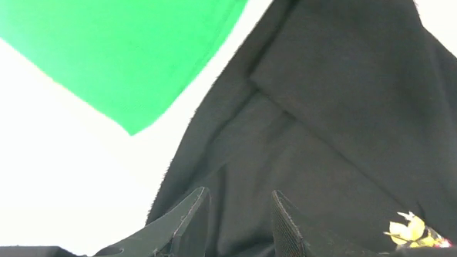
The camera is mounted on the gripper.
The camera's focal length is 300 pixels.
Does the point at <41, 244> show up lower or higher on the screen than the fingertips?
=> Lower
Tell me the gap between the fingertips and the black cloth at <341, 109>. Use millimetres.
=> 149 millimetres
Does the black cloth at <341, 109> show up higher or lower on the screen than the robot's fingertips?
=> Higher
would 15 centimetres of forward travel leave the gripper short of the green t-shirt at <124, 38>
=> Nope
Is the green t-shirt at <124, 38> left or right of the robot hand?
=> Left
